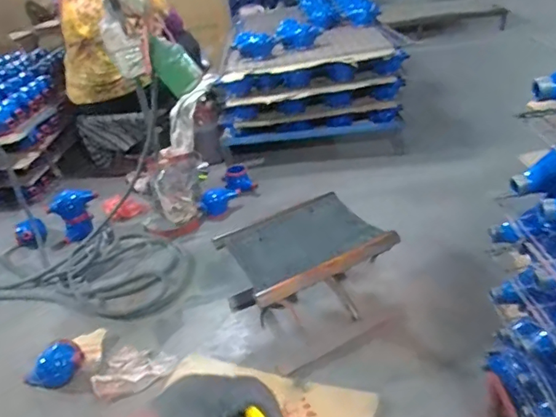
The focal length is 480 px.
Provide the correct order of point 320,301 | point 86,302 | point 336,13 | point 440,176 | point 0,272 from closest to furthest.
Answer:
point 320,301, point 86,302, point 0,272, point 440,176, point 336,13

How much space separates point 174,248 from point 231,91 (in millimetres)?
627

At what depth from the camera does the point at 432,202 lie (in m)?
1.636

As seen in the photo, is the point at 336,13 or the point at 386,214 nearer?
the point at 386,214

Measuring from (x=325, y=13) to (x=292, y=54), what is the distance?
17.00 inches

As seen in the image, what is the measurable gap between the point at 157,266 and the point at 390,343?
2.324 ft

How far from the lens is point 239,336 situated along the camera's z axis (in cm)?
114.7

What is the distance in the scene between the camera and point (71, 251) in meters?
1.453

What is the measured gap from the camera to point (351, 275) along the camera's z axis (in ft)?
4.393

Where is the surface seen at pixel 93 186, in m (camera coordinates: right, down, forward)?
(-0.773, -0.092, 2.030)

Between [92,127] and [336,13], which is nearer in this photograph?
[92,127]

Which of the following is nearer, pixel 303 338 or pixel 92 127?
pixel 303 338

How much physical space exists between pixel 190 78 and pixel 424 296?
85.6 cm

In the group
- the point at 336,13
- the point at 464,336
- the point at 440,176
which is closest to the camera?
the point at 464,336

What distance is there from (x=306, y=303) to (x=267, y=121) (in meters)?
0.828

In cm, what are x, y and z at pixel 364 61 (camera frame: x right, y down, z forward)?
(29.4, -49.9, 164.5)

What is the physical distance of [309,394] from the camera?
3.234 feet

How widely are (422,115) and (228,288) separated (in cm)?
122.3

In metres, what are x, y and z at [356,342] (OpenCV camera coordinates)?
(0.176, 0.301, 1.085)

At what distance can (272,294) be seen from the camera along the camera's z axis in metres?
0.938

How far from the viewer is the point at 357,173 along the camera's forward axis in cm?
178.7

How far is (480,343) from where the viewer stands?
40.18 inches

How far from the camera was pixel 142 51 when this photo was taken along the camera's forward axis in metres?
1.272
